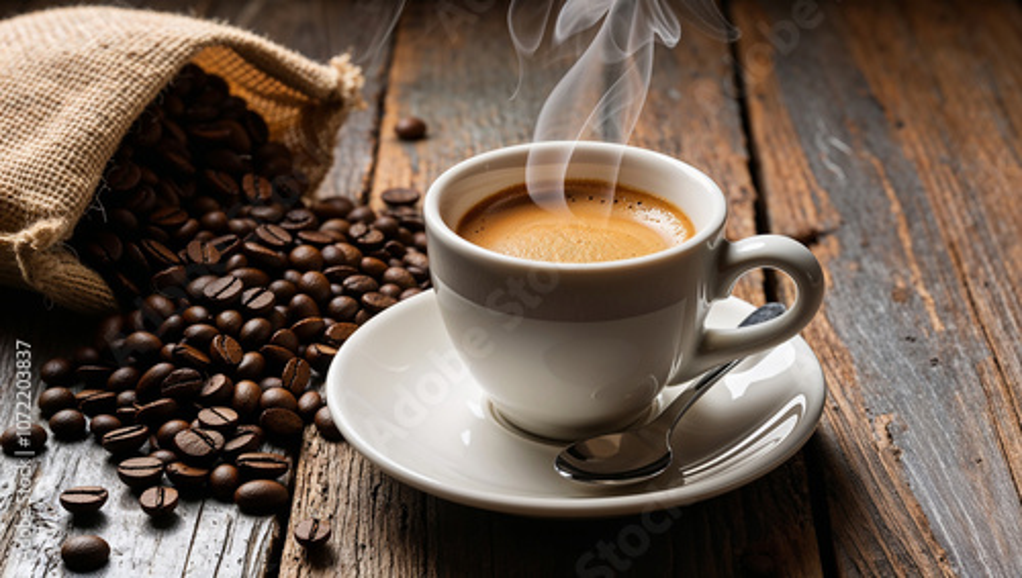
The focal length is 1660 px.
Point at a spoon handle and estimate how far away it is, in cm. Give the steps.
Position in the image: (712, 372)
Endpoints: (663, 425), (777, 303)
Size in pixels = √((777 - 663)² + (425 - 303)²) = 167 px
True size ≈ 4.8 cm
Depth = focal length · true size / size in pixels = 1660 · 4.8 / 167 = 47.7 cm
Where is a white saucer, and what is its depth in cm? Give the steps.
Position in the image: (516, 468)
Endpoints: (332, 411), (806, 436)
Size in pixels = √((806 - 332)² + (436 - 411)²) = 475 px
True size ≈ 13.5 cm
Depth = focal length · true size / size in pixels = 1660 · 13.5 / 475 = 47.2 cm
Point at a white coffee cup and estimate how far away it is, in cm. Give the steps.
Position in the image: (599, 307)
Endpoints: (436, 295), (820, 295)
Size in pixels = 820 - 436 = 384 px
True size ≈ 10.6 cm
Depth = focal length · true size / size in pixels = 1660 · 10.6 / 384 = 45.8 cm
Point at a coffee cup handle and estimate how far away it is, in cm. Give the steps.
Position in the image: (773, 327)
Endpoints: (706, 368), (800, 244)
Size in pixels = √((800 - 706)² + (368 - 244)²) = 156 px
True size ≈ 4.3 cm
Depth = focal length · true size / size in pixels = 1660 · 4.3 / 156 = 45.8 cm
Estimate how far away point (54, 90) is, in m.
0.58
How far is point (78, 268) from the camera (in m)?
0.55
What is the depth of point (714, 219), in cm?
45.4
